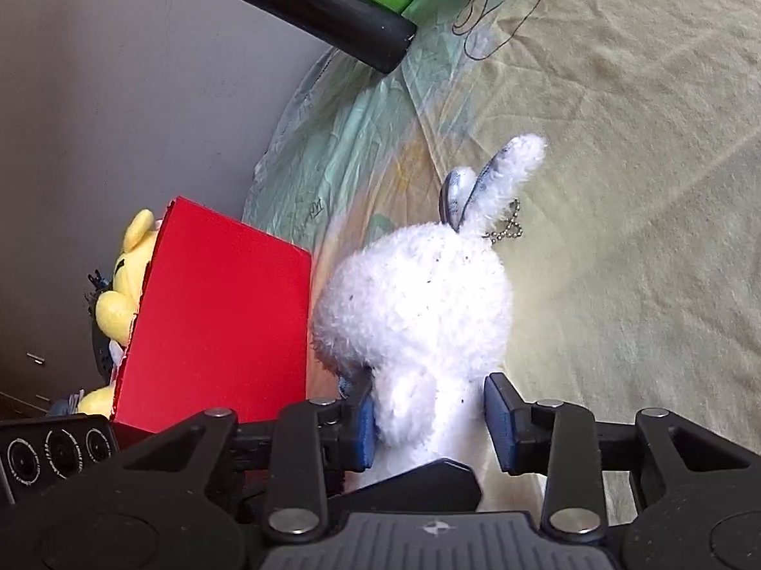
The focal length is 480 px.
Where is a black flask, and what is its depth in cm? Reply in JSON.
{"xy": [309, 0], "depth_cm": 36.9}
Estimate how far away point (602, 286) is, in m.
0.166
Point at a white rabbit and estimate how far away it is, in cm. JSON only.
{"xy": [418, 309], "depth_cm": 13.8}
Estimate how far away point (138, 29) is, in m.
0.586
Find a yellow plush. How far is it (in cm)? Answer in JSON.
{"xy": [125, 284], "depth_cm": 28.8}
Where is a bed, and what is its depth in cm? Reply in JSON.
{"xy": [727, 168], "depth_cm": 13.8}
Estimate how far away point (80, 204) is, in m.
0.858
